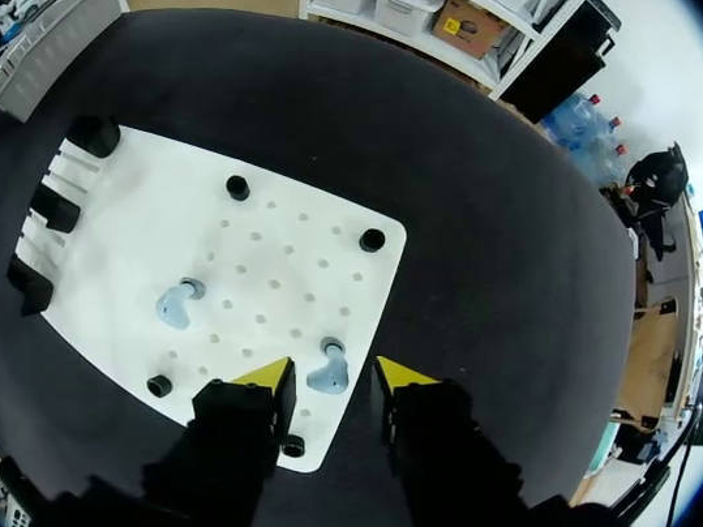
Check: the earbud at (328, 375) nearer than 200 millimetres to camera? True or false? -> true
Compute the depth of the spot at (197, 278) in camera coordinates. No need to be exact. Don't use digits. -> one hundred thirty-three millimetres
Work out how far the spot at (281, 208) is from the camera's viewpoint. No need to be exact. Don't use digits. -> one hundred forty-nine millimetres
Check which of the spot at (136, 405) and the spot at (251, 41) is farther from the camera. -> the spot at (251, 41)
I want the depth gap: how far behind the spot at (239, 253) is the spot at (329, 120)? No need to be exact. Don't use digits. -> thirty-one millimetres
What distance separates the spot at (281, 208) from the earbud at (328, 375)? No need to be exact. Don't use digits. -> ninety-three millimetres
What distance is there between the spot at (239, 253) and the spot at (197, 278)? No need to be exact. Don't use digits. -> twenty-eight millimetres
How far is the spot at (198, 61) from where the picture was taken? No need to be exact. Don't use digits. -> one hundred sixty-four millimetres
